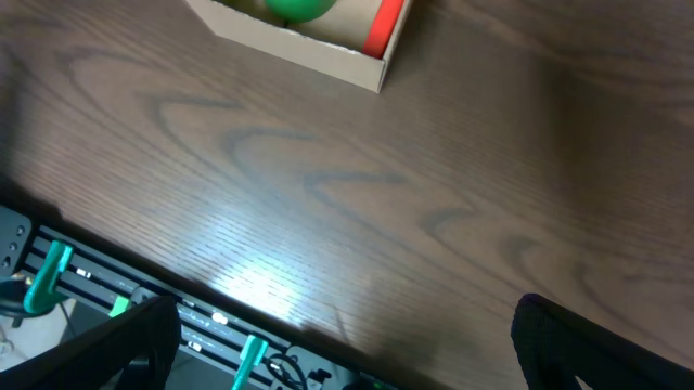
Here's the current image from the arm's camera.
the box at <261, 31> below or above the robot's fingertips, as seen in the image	above
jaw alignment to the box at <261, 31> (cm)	7.6 left, then 7.3 up
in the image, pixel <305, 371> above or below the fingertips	below
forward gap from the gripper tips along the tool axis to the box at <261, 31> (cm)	27.5
